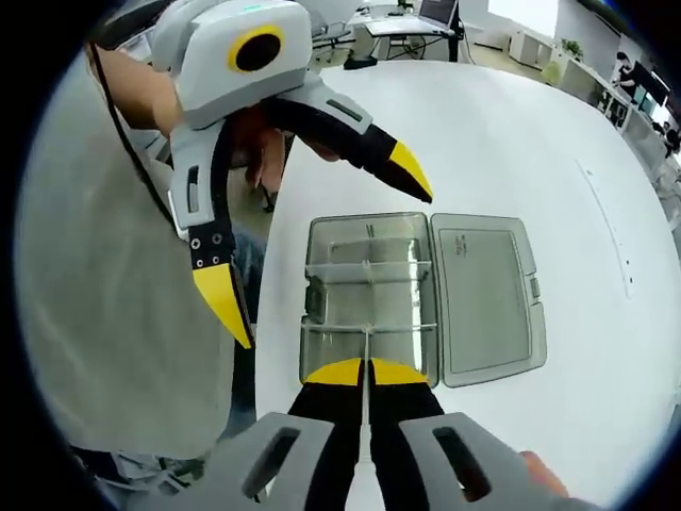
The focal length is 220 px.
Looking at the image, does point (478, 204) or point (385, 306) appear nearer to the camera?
point (385, 306)

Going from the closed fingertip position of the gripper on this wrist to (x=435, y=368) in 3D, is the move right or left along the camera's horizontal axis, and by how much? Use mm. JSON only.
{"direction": "right", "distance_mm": 55}

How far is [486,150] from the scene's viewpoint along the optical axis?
29.1 centimetres

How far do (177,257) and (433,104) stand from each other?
1.638 feet

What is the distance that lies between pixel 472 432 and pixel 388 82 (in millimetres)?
605

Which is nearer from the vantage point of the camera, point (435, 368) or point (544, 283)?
point (435, 368)

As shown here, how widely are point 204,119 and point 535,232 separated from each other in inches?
13.87

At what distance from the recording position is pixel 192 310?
20.3cm

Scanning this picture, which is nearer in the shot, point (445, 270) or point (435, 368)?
point (435, 368)

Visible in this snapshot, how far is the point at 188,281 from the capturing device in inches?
8.16

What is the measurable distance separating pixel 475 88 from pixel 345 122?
0.512 metres

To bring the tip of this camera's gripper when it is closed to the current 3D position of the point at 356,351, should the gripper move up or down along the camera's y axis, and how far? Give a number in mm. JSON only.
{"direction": "down", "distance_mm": 38}

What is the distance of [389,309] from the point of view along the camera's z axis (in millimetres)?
226

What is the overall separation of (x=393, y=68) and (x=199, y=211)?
2.125ft

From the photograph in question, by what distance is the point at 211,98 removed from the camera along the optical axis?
69mm

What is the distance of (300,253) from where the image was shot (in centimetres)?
26.7

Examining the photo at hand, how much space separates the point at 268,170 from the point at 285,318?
0.528 ft

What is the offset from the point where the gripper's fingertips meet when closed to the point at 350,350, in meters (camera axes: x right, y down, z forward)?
(-0.019, 0.038, 0.088)

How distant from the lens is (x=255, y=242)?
0.377 m

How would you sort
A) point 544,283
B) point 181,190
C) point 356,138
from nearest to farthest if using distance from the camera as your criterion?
point 181,190
point 356,138
point 544,283

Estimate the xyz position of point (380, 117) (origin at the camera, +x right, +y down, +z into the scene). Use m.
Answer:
(0.041, -0.260, 0.353)

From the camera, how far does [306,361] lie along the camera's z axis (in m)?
0.179

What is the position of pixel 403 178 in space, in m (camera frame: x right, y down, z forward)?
(0.032, -0.056, 0.146)

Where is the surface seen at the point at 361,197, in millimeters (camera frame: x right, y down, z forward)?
(4, -81, 285)

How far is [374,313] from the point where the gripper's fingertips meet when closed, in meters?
0.100

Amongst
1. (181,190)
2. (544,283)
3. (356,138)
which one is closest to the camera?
(181,190)

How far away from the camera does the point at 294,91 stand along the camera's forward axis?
111mm
